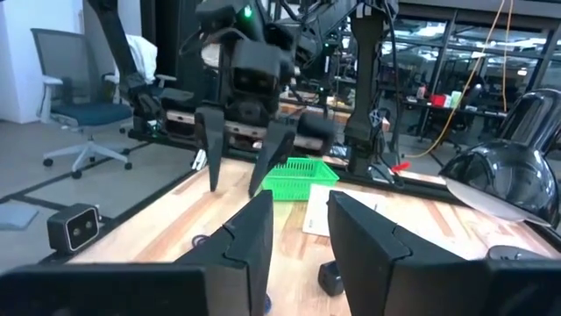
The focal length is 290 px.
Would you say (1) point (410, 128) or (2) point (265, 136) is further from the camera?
(1) point (410, 128)

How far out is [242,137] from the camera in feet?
1.026

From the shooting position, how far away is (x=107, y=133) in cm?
332.5

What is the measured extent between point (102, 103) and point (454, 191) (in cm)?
308.7

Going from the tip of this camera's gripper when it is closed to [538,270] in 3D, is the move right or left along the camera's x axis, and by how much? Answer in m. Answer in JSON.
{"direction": "right", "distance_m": 0.022}

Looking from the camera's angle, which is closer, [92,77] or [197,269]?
[197,269]

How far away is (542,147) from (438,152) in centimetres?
407.0

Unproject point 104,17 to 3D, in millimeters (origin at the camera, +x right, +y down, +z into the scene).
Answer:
(-415, -331, 677)

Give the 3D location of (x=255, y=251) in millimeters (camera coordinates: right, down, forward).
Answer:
(-5, 21, 64)

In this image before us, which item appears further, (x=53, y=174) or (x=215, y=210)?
(x=53, y=174)

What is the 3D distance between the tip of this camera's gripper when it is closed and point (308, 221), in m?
0.371

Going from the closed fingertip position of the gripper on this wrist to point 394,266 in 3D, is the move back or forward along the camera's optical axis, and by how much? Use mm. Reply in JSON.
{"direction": "back", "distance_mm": 49}

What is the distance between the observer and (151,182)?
2434mm

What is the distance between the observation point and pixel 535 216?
31.1 centimetres

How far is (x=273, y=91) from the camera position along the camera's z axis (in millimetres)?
282

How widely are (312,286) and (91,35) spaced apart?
3.093 meters

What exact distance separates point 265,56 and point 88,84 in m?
2.968

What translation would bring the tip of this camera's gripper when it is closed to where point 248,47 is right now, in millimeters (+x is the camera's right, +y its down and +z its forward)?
(-39, -121, 162)

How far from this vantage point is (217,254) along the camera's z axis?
0.199 feet

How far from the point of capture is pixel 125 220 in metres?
0.441

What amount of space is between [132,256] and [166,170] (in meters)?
2.474

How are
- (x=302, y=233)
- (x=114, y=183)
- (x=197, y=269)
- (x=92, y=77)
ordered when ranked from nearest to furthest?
1. (x=197, y=269)
2. (x=302, y=233)
3. (x=114, y=183)
4. (x=92, y=77)

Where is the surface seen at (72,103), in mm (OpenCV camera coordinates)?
(-1811, -463, 2489)

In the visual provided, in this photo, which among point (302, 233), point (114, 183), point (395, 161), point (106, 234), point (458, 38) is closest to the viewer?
point (106, 234)

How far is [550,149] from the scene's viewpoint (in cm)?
33.7

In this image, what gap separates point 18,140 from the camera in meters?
2.903

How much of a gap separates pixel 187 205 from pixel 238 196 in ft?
0.336
